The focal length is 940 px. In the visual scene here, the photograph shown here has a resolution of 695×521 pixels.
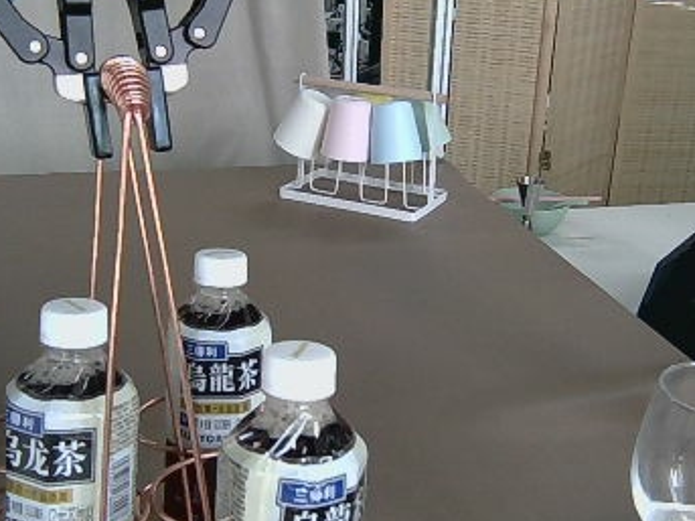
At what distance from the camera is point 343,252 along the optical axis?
4.025 ft

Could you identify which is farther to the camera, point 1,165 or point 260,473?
point 1,165

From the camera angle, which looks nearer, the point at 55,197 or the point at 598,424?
the point at 598,424

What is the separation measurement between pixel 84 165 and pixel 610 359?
147.3 cm

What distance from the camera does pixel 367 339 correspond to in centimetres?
98.4

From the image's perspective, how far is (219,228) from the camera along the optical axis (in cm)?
129.9

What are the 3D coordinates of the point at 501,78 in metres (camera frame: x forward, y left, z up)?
(2.093, -0.345, 0.408)

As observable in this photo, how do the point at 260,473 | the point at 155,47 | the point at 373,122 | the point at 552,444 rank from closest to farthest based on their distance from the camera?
the point at 260,473, the point at 155,47, the point at 552,444, the point at 373,122

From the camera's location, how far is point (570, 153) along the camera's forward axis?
7.439ft

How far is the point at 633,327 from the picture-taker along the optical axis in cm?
102.5

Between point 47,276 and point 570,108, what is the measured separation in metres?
1.455

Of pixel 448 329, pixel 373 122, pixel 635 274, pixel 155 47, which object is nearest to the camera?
pixel 155 47

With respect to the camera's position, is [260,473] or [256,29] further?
[256,29]

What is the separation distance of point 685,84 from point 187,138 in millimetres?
1257

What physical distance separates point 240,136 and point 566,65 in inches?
30.17

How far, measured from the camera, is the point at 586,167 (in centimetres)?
234.8

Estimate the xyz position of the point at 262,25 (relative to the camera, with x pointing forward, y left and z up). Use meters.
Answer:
(2.083, 0.188, 0.521)

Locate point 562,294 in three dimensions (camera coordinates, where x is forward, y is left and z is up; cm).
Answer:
(110.6, -25.5, -4.1)

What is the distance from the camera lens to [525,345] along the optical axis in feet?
3.222

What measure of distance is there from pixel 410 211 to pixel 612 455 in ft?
2.089

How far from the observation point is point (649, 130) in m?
2.398

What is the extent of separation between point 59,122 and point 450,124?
869 millimetres

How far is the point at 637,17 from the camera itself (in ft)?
7.502
